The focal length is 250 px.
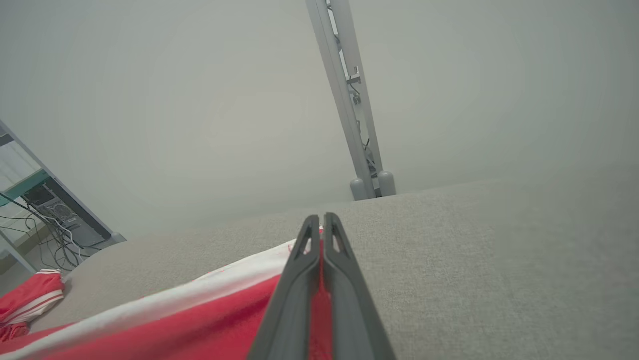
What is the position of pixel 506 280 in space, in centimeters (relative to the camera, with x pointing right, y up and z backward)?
(16.5, -7.1, -21.2)

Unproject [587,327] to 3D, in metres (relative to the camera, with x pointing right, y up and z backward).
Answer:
(0.194, -0.092, -0.166)

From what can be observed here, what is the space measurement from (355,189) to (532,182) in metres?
0.416

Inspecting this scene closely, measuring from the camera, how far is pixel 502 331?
0.596ft

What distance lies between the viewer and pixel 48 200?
118.9cm

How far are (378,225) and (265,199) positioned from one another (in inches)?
19.58

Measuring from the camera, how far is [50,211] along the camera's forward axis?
120.7 cm

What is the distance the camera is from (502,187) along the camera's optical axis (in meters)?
0.311

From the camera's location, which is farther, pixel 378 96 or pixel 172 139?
pixel 172 139

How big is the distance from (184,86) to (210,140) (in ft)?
0.457

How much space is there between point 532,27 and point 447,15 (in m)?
0.154

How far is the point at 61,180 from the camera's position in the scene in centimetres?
83.5

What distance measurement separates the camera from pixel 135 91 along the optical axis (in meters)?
0.612

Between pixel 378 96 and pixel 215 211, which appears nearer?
pixel 378 96

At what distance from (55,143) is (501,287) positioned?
1.142 metres

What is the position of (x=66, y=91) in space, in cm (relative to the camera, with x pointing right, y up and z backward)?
(-68.1, 29.1, -63.2)

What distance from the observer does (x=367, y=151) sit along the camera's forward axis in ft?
2.066

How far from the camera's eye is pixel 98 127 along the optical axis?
2.252ft

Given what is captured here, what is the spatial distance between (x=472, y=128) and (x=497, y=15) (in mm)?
209

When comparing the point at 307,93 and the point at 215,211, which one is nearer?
the point at 307,93

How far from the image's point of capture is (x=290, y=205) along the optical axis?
2.453ft

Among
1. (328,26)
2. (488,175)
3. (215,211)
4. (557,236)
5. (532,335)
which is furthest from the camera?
(215,211)

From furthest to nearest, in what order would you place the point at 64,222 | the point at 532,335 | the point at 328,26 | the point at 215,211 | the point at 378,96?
the point at 64,222
the point at 215,211
the point at 378,96
the point at 328,26
the point at 532,335
